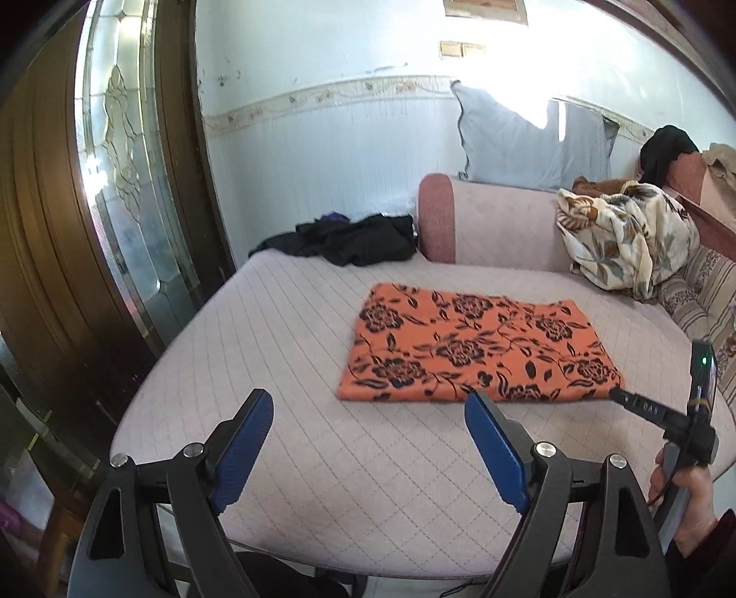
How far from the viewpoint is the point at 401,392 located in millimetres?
368

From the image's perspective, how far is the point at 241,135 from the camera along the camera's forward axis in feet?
3.00

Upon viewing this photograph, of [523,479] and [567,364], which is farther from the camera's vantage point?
[567,364]

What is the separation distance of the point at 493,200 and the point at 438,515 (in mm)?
789

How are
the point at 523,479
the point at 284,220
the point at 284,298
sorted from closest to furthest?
1. the point at 523,479
2. the point at 284,298
3. the point at 284,220

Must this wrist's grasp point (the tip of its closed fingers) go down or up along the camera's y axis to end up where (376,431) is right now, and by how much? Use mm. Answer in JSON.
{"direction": "down", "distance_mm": 115}

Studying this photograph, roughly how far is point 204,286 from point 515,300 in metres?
1.09

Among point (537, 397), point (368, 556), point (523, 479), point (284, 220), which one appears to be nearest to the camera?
point (523, 479)

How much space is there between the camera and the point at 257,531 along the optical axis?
0.25m

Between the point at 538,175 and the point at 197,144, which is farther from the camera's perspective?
the point at 197,144

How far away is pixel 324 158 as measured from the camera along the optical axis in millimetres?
953

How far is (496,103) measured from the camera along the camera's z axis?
25.45 inches

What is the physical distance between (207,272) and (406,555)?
1.15m

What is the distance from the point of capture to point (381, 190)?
3.267ft

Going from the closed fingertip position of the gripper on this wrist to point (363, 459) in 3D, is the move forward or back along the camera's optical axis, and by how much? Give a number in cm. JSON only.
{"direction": "forward", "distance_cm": 18.9}

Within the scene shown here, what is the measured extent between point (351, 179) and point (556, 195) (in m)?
0.74

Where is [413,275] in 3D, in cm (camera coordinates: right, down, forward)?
(11.5, -10.7, 70.3)

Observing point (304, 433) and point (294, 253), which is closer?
point (304, 433)

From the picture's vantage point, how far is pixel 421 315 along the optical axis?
1.652 ft

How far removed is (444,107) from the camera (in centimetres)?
76.0

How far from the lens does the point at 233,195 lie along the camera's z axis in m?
1.07

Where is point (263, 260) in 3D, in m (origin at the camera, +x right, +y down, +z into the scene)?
(-0.323, -0.177, 0.824)

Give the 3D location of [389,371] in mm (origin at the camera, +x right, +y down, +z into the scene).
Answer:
(32, 78, 401)

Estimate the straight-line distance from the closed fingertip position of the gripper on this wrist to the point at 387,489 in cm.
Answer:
23.0

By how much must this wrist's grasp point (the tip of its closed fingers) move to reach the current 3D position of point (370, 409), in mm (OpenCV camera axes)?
(4, 94, 249)

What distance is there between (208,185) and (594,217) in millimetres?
1358

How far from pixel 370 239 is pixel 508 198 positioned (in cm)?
44.4
